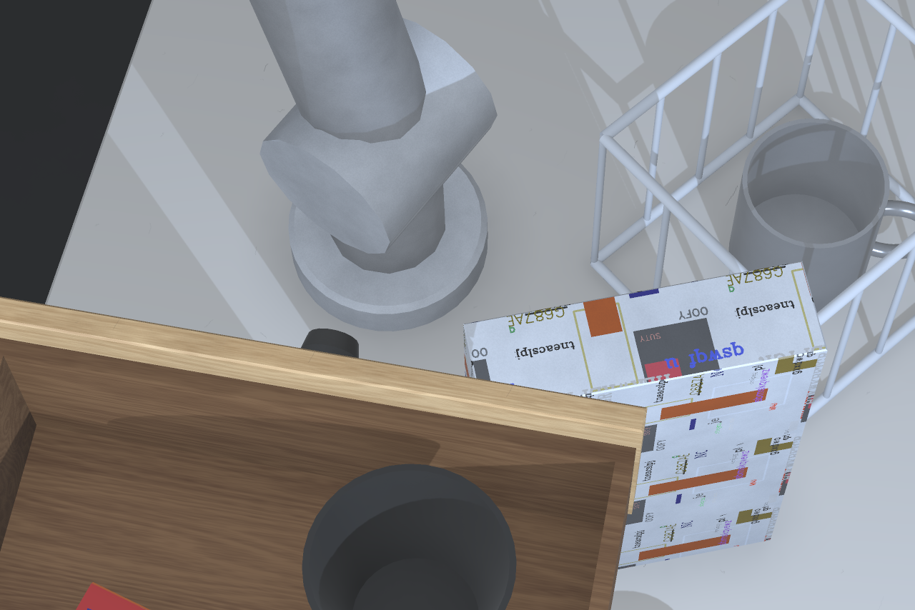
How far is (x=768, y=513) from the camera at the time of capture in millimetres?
1456

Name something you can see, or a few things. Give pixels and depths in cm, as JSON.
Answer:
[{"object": "box", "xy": [696, 388], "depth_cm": 124.8}]

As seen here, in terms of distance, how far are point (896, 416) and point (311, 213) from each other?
397 mm

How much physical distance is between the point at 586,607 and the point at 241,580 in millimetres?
160

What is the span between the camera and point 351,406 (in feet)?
3.471

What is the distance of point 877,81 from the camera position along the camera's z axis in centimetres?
152.3

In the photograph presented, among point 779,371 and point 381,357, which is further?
point 381,357

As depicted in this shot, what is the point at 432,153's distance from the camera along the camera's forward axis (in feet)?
4.674

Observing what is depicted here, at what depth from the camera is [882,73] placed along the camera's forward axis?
59.59 inches

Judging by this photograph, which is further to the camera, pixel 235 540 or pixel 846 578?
pixel 846 578

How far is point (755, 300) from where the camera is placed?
1247mm

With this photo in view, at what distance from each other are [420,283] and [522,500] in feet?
1.473

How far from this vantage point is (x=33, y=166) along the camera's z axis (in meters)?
2.660

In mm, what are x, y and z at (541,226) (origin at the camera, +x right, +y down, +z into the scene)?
(56, -53, 1600)

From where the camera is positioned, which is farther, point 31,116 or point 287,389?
point 31,116

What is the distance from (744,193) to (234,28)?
39.6 centimetres

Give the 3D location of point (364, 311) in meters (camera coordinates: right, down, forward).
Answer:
(-0.059, 0.004, 1.542)

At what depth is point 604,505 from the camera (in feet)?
3.598
